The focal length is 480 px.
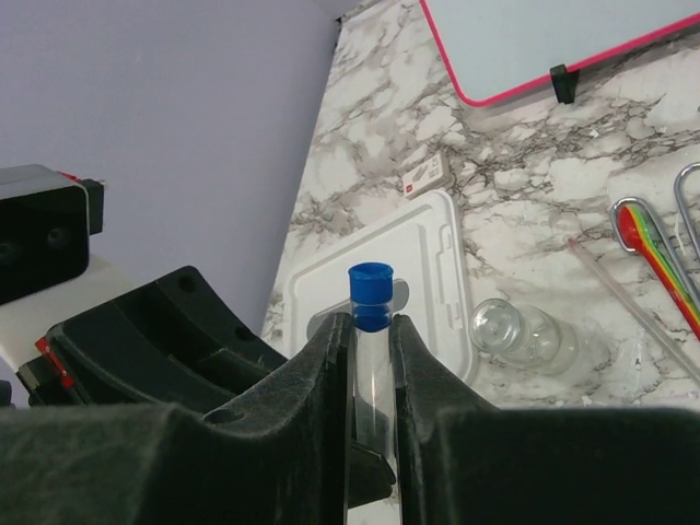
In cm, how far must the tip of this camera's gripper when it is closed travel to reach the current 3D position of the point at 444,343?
30.0

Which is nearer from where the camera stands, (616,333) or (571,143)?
(616,333)

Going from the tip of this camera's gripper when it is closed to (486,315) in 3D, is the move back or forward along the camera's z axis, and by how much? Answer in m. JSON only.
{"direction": "forward", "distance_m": 0.168}

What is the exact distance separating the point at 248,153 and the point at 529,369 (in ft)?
1.841

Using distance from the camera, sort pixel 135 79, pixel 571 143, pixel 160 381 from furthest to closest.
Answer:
pixel 135 79 → pixel 571 143 → pixel 160 381

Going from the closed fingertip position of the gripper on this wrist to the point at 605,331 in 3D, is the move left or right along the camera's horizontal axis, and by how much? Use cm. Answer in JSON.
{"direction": "right", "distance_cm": 18.3}

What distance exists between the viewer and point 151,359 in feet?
0.566

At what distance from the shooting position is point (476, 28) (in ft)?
1.430

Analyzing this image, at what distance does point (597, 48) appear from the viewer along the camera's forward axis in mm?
374

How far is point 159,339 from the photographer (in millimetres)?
193

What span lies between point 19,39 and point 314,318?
18.63 inches

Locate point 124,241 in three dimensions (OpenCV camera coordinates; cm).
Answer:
(-29.5, -2.8, 64.7)

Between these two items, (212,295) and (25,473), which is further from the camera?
(212,295)

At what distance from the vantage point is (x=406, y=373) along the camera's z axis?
0.093 meters

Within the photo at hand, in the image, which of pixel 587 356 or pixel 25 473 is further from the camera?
pixel 587 356

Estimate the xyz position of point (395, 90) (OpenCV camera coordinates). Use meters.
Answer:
(0.061, -0.230, 0.630)

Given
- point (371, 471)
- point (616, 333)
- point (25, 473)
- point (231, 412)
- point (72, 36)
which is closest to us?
point (25, 473)

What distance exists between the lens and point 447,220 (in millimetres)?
472

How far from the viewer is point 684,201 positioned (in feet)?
1.038

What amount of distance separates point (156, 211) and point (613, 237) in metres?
0.569

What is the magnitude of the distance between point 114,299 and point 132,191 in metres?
0.514

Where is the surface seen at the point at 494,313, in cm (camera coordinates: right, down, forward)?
(9.8, 3.4, 31.2)

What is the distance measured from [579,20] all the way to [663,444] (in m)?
0.437

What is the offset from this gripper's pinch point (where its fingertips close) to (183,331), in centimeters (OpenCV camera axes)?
(-7.3, 0.8, 4.3)

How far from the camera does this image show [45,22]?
59.8 centimetres

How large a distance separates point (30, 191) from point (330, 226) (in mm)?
487

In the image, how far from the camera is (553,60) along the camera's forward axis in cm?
40.3
